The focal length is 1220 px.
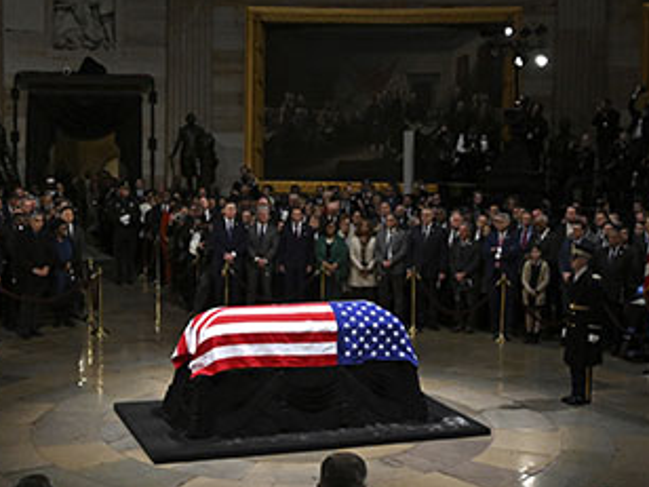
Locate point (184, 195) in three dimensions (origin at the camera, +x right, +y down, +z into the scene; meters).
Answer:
(-2.67, -0.92, 23.23)

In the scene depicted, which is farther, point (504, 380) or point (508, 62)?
point (508, 62)

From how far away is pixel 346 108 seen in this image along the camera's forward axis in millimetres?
27389

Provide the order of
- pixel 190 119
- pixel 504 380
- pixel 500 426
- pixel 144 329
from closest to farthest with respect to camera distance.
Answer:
pixel 500 426
pixel 504 380
pixel 144 329
pixel 190 119

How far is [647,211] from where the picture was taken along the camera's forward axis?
19.9 metres

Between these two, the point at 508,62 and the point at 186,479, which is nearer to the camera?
the point at 186,479

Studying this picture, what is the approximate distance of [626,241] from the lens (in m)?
16.1

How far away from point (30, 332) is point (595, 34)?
47.6 ft

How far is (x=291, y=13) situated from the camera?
89.4 feet

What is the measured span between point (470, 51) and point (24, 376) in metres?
15.7

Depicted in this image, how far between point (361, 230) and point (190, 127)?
8943 mm

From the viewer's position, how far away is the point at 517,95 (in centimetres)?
2644

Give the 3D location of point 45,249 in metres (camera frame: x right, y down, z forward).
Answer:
(-3.87, 0.09, 16.85)

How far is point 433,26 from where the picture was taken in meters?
27.1

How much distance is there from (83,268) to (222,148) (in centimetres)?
1033

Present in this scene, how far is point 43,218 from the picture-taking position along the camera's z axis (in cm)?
1795

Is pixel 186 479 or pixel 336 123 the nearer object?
pixel 186 479

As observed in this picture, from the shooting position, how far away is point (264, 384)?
11.2m

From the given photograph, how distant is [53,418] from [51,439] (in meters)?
0.82

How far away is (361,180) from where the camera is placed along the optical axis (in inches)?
1074

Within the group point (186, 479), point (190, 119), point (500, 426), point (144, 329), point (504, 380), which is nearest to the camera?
point (186, 479)

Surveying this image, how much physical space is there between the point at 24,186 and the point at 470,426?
15.9 metres

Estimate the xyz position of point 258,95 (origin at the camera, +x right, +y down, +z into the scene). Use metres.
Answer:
(-1.49, -3.29, 27.43)
